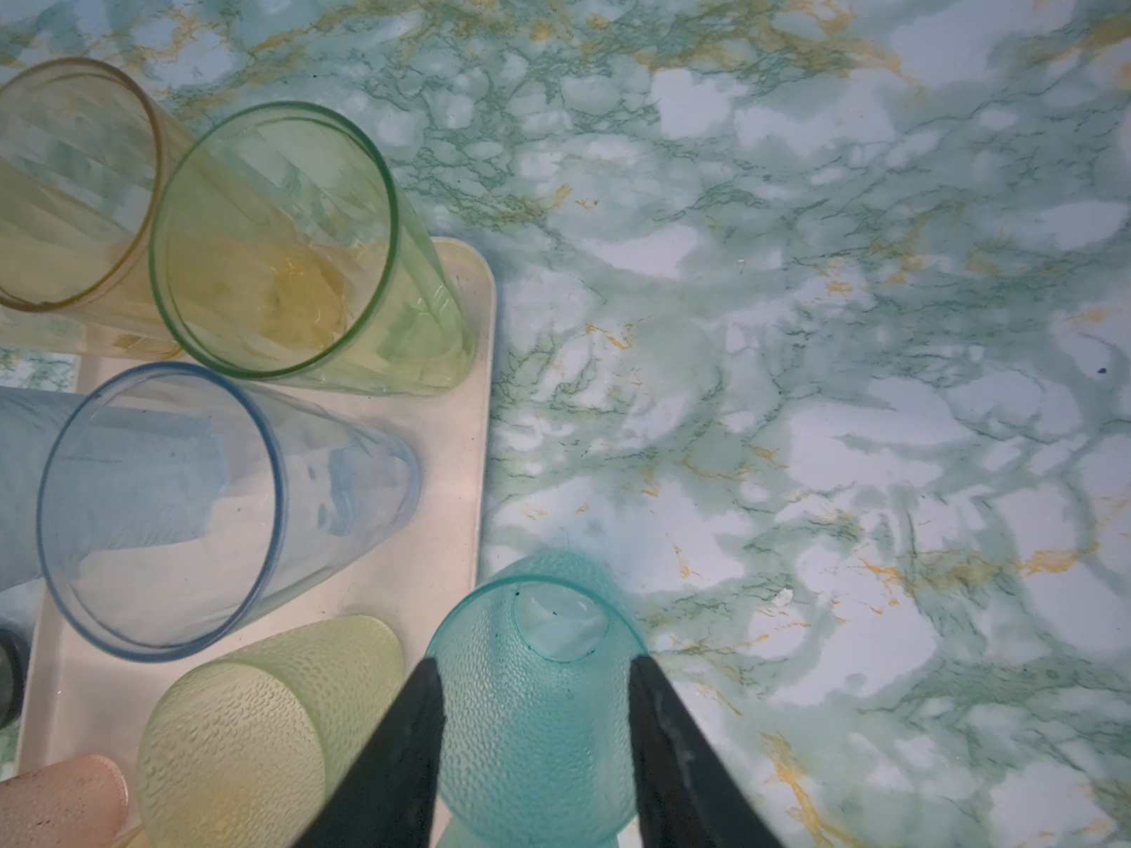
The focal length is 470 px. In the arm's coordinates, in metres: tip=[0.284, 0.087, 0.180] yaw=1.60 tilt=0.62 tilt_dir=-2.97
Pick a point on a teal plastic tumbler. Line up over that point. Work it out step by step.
Teal plastic tumbler: at (535, 646)
Where the gripper would land: (554, 560)
Gap right in the picture ≈ -0.010 m
Gap up in the picture ≈ -0.042 m
Picture right, in the arm's axes = (cos(yaw), sin(yaw)) = (cos(1.60), sin(1.60)) = (-0.029, 1.000)
Picture up, in the arm's axes = (-sin(yaw), cos(yaw)) = (-1.000, -0.029)
Move = gap right × picture right + gap up × picture up = -0.010 × (-0.029, 1.000) + (-0.042) × (-1.000, -0.029) = (0.042, -0.009) m
New position = tip + move = (0.284, 0.087) + (0.042, -0.009) = (0.326, 0.078) m
Length of the move = √(0.042² + (-0.009)²) = 0.043 m
Lined up already (within 0.02 m)? 0.043 ≥ 0.02, so no
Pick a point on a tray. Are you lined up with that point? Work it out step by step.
Tray: at (92, 696)
Where the gripper would land: (554, 560)
Gap right in the picture ≈ -0.284 m
Gap up in the picture ≈ -0.082 m
Picture right, in the arm's axes = (cos(yaw), sin(yaw)) = (cos(1.60), sin(1.60)) = (-0.029, 1.000)
Picture up, in the arm's axes = (-sin(yaw), cos(yaw)) = (-1.000, -0.029)
Move = gap right × picture right + gap up × picture up = -0.284 × (-0.029, 1.000) + (-0.082) × (-1.000, -0.029) = (0.090, -0.282) m
New position = tip + move = (0.284, 0.087) + (0.090, -0.282) = (0.374, -0.195) m
Length of the move = √(0.090² + (-0.282)²) = 0.296 m
Lined up (within 0.02 m)? 0.296 ≥ 0.02, so no
